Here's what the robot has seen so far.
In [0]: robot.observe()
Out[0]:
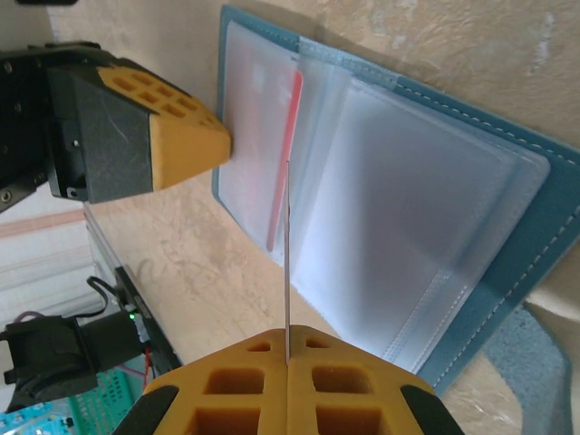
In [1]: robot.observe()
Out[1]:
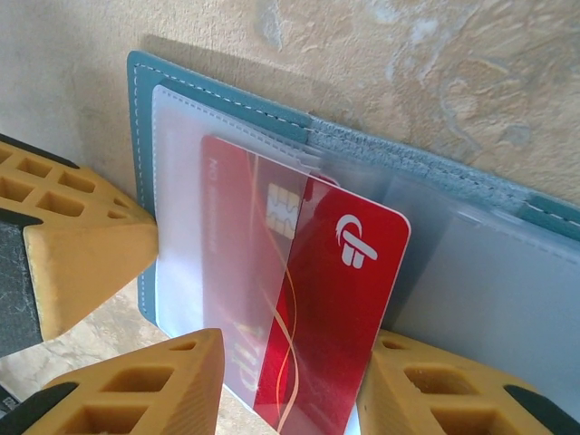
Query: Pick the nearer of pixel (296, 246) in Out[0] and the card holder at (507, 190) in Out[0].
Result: The card holder at (507, 190) in Out[0].
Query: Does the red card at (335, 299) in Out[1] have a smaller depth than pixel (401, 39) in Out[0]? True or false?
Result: True.
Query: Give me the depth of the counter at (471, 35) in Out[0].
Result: 89 mm.
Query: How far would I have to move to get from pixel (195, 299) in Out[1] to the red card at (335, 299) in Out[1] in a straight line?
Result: 56 mm.
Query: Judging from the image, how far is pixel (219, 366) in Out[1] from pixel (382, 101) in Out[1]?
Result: 73 mm.
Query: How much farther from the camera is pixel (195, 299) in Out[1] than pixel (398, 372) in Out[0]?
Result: 46 mm.
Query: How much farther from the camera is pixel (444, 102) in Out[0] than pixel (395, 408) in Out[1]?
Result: 37 mm.
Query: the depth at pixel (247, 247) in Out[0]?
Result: 206 mm.
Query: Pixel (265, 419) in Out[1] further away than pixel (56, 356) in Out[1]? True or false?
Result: False.
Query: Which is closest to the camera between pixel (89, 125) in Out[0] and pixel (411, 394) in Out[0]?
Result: Pixel (411, 394) in Out[0].
